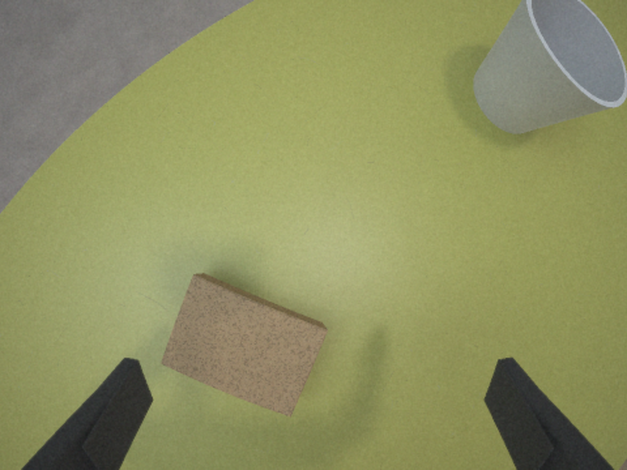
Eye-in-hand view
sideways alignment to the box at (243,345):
Left: 34 mm
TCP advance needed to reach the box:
49 mm
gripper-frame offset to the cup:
Right: 107 mm, up: 102 mm, forward: 82 mm
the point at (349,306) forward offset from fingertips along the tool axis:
82 mm
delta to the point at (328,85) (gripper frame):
Right: 5 mm, up: 93 mm, forward: 133 mm
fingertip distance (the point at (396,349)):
96 mm
